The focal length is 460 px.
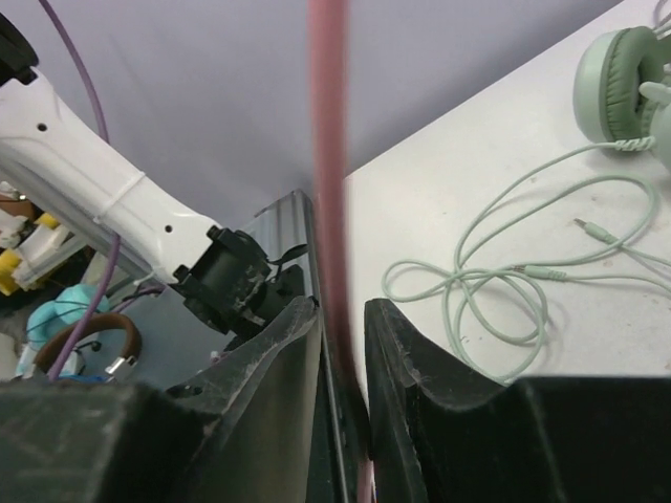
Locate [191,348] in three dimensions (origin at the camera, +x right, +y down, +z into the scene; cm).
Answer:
(-19.1, 12.9, 61.0)

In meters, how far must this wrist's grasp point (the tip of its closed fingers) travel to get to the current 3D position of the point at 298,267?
0.44

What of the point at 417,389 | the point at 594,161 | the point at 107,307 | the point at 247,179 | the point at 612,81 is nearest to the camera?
the point at 417,389

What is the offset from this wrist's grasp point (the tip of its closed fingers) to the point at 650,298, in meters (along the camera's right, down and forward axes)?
(0.226, 0.016, 0.169)

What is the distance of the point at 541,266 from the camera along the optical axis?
390 millimetres

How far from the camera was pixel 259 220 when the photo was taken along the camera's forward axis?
74.4 cm

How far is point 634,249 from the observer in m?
0.34

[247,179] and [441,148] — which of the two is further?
[247,179]

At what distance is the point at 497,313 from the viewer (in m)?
0.38

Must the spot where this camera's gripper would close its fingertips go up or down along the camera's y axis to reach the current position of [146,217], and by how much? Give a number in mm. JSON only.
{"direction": "up", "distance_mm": 47}

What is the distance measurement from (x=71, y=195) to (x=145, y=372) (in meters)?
0.34

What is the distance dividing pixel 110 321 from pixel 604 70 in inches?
28.43

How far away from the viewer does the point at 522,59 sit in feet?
2.12

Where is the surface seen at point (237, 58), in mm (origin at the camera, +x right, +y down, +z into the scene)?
(-130, -258, 609)

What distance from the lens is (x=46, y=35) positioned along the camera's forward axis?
56.4cm

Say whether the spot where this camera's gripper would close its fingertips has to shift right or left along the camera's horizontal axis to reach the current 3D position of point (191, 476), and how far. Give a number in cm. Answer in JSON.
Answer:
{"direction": "left", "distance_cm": 1.7}

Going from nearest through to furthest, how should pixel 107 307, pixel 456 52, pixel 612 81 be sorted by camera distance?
pixel 612 81, pixel 456 52, pixel 107 307

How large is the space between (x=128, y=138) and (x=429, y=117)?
17.42 inches

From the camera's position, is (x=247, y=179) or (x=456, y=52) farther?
(x=247, y=179)

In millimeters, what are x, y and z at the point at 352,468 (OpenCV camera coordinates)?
(14, 175, 365)

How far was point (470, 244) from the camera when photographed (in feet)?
1.49

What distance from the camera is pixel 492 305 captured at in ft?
1.29

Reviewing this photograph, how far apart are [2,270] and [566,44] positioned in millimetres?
1481

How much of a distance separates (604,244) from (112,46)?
1.996ft

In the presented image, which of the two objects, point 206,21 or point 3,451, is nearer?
point 3,451

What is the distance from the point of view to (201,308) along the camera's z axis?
0.43 meters
